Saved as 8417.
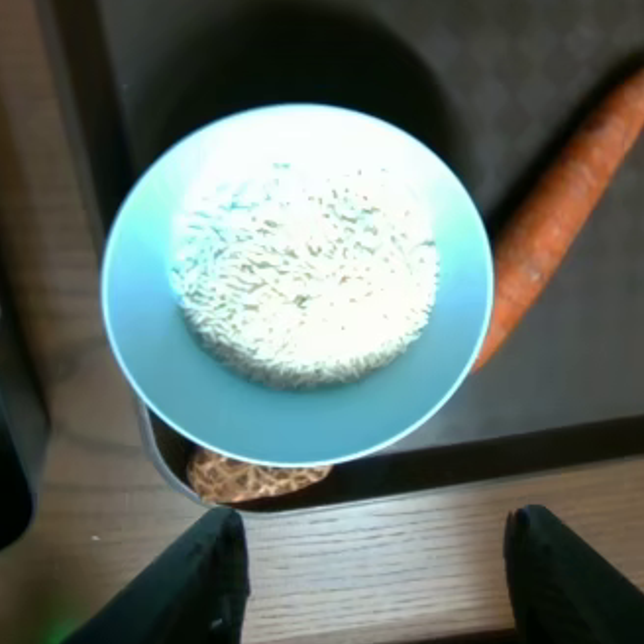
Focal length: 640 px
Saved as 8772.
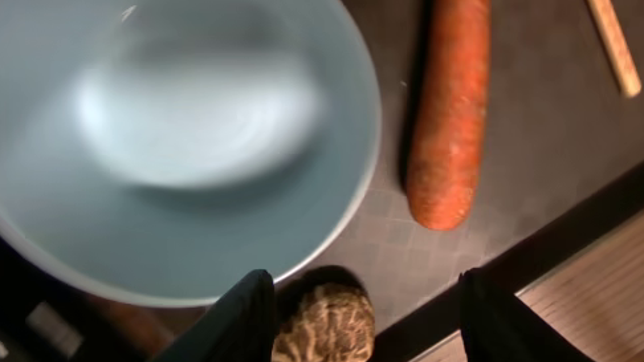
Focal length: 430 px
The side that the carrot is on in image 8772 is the right.
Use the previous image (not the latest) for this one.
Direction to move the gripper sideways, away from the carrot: left.
